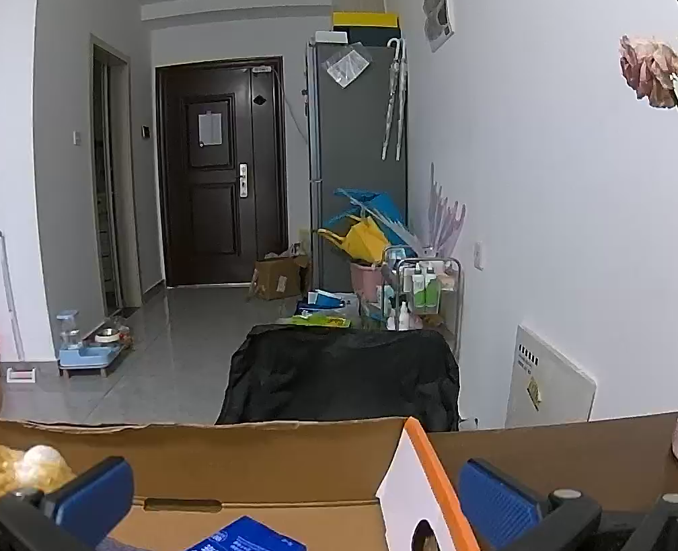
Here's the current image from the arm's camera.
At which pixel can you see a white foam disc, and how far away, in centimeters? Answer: Not found
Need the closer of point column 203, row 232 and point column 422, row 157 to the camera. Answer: point column 422, row 157
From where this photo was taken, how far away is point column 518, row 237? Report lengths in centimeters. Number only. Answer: 136
